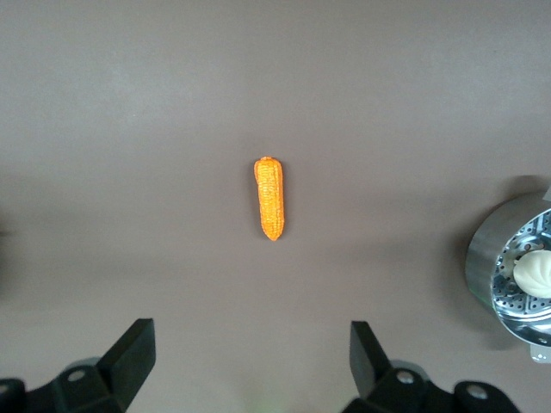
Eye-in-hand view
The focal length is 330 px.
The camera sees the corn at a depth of 0.504 meters.
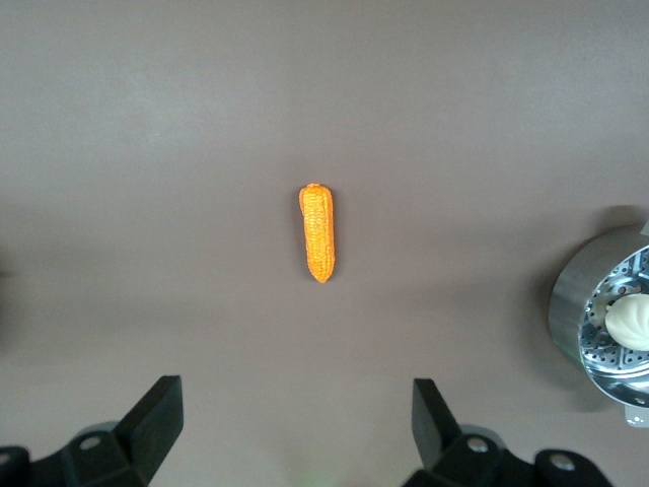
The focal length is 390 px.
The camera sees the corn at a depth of 0.502 meters.
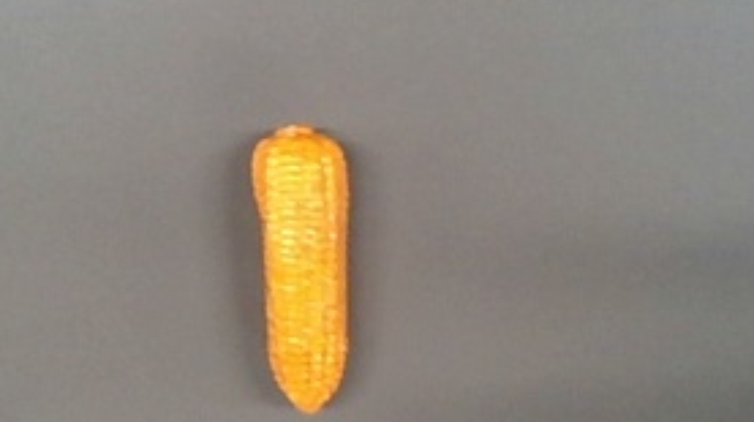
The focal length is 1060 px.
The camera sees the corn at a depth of 0.461 meters.
